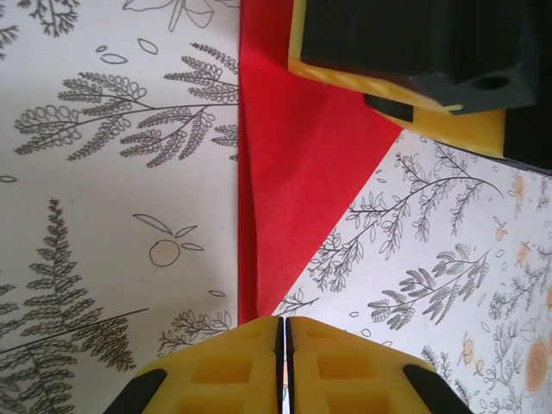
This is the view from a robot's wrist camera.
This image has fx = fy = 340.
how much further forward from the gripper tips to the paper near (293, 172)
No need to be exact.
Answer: About 4 centimetres along the axis.
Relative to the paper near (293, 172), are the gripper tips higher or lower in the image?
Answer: In the image, the gripper tips appear lower than the paper near (293, 172).
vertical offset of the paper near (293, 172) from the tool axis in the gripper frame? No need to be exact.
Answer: It's 3 centimetres up in the gripper's frame.
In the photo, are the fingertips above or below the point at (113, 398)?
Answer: In the photo, the fingertips are above the point at (113, 398).
